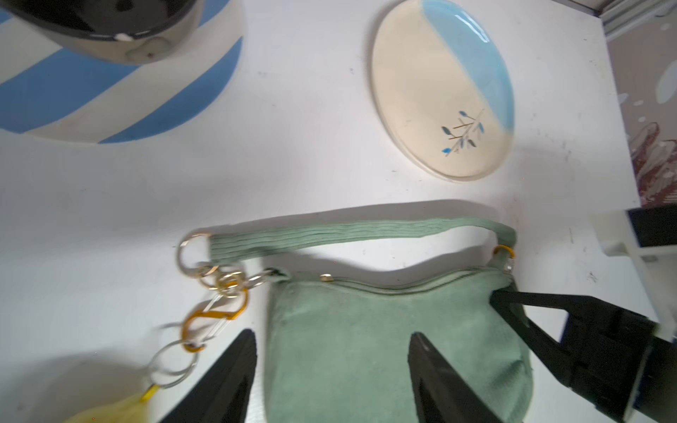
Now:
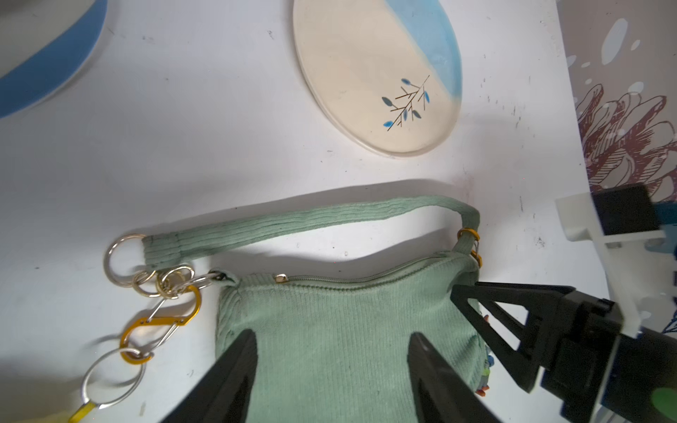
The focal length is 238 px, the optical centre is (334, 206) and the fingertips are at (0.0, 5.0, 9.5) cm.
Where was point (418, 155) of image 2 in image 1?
[473, 180]
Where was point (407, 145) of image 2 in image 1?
[463, 170]
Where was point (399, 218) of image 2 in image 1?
[436, 237]
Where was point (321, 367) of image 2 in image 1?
[359, 366]
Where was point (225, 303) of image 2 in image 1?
[280, 295]
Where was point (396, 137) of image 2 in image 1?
[453, 163]
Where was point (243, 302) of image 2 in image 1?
[295, 295]
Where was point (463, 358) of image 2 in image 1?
[504, 382]
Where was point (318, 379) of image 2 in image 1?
[355, 377]
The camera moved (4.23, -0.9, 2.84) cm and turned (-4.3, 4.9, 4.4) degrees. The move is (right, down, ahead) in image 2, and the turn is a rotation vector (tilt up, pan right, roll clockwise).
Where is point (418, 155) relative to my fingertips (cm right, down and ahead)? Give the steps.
Match in image 1: (473, 180)
Lens distortion: small
With the camera's turn undone = (473, 180) rotated by (4.3, -4.9, -4.4) degrees = (446, 154)
Shift in x = 446 − 418 = 28 px
Pixels from centre = 446 − 334 = 112 px
Depth = (focal length × move right − pixels from centre × move ahead) / shift = (238 × 4.23 − 112 × 2.84) / 28 = (1006.74 − 318.08) / 28 = 688.66 / 28 = 24.6 cm
Right of the camera ≈ 8.8 cm
Down from the camera ≈ -5.0 cm
From the fingertips = (right, down, depth) − fingertips = (8.8, -5.0, 24.6) − (0.0, 5.0, 9.5) = (8.8, -10.0, 15.1) cm
Would the fingertips close on that exact spot? no
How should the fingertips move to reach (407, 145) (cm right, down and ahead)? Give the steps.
Match in image 1: (463, 170)
Lens distortion: small
With the camera's turn undone = (463, 170) rotated by (4.3, -4.9, -4.4) degrees = (436, 145)
Shift in x = 436 − 407 = 29 px
Pixels from centre = 436 − 334 = 102 px
Depth = (focal length × move right − pixels from centre × move ahead) / shift = (238 × 4.23 − 102 × 2.84) / 29 = (1006.74 − 289.68) / 29 = 717.06 / 29 = 24.7 cm
Right of the camera ≈ 7.6 cm
Down from the camera ≈ -6.0 cm
From the fingertips = (right, down, depth) − fingertips = (7.6, -6.0, 24.7) − (0.0, 5.0, 9.5) = (7.6, -11.0, 15.2) cm
Would the fingertips close on that exact spot? no
